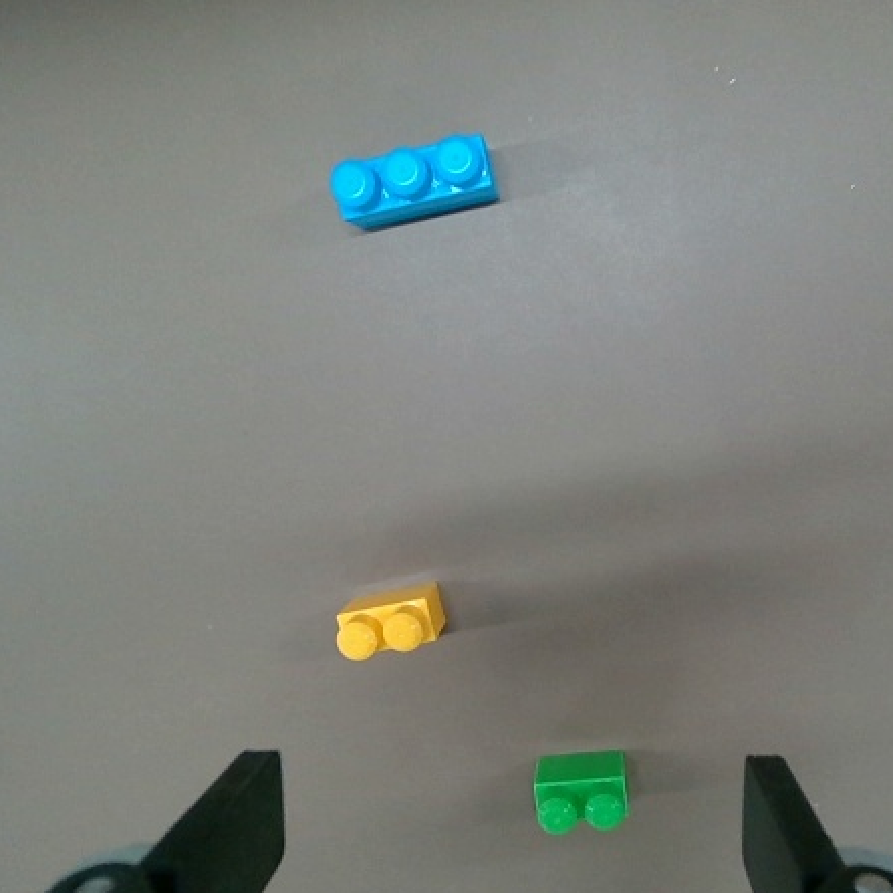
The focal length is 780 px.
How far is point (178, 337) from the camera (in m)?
0.528
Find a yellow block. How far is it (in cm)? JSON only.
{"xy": [392, 625], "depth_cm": 50.0}
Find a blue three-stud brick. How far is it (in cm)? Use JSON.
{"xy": [414, 180], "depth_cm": 45.8}
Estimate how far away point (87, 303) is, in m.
0.526
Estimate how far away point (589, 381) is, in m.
0.526
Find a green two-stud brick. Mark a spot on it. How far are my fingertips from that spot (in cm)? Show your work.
Where the fingertips would meet: pixel (517, 771), depth ≈ 16.4 cm
Green two-stud brick: pixel (581, 793), depth ≈ 53.2 cm
Ahead = object depth - fingertip depth = 53.2 - 16.4 = 36.8 cm
Right of the fingertips ≈ 2.1 cm
Down from the fingertips ≈ 15.4 cm
Straight-line distance = sqrt(ahead^2 + right^2 + down^2) = sqrt(36.8^2 + 2.1^2 + 15.4^2) = 39.9 cm
